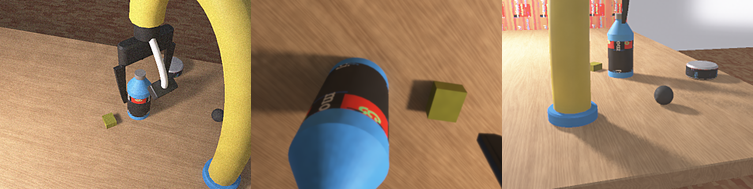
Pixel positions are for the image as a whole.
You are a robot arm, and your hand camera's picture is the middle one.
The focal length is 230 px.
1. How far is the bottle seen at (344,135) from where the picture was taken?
Roughly 136 millimetres.
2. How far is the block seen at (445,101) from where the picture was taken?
Roughly 240 millimetres.
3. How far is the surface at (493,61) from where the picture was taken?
Roughly 235 millimetres.
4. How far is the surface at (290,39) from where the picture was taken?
Roughly 233 millimetres.
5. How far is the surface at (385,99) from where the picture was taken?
Roughly 204 millimetres.
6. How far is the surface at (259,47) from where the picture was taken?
Roughly 239 millimetres.
